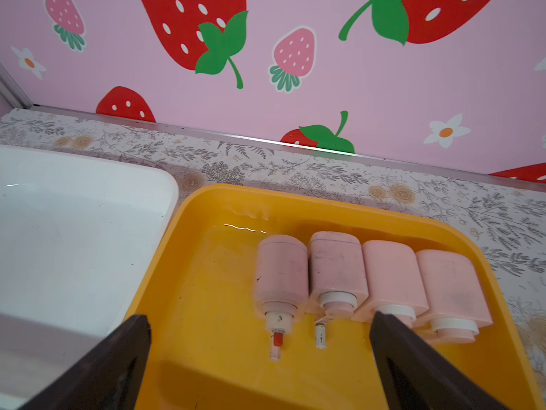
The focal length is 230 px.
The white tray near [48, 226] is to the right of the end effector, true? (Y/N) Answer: N
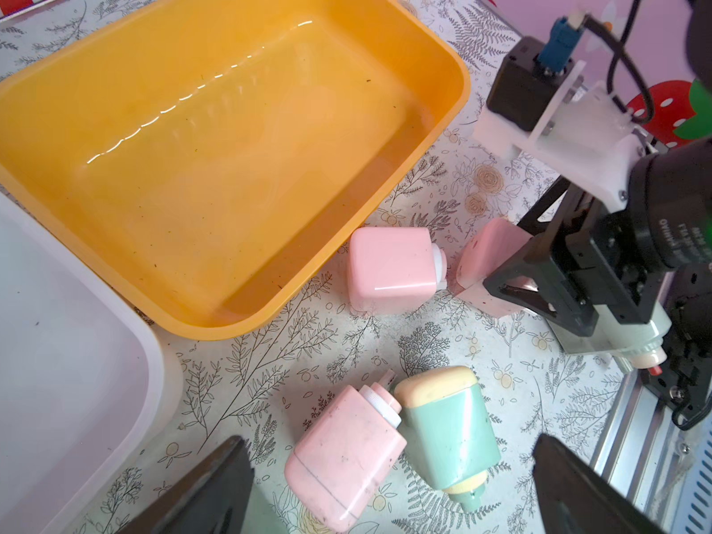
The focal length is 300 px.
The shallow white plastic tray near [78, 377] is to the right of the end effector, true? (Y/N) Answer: N
